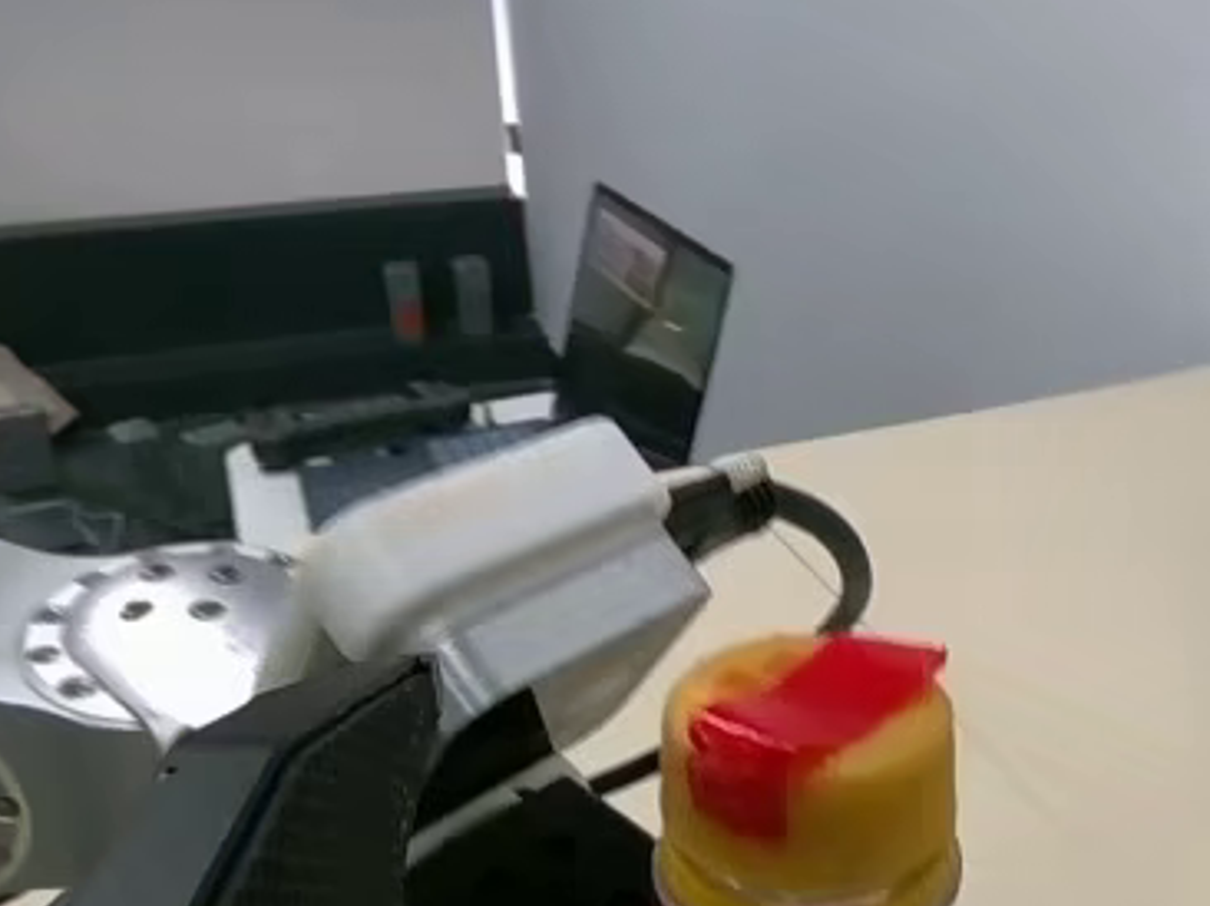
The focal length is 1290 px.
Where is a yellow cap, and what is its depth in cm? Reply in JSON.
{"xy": [808, 851], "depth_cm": 12.0}
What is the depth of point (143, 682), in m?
0.21
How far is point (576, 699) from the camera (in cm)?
15.3
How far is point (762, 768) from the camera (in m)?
0.12
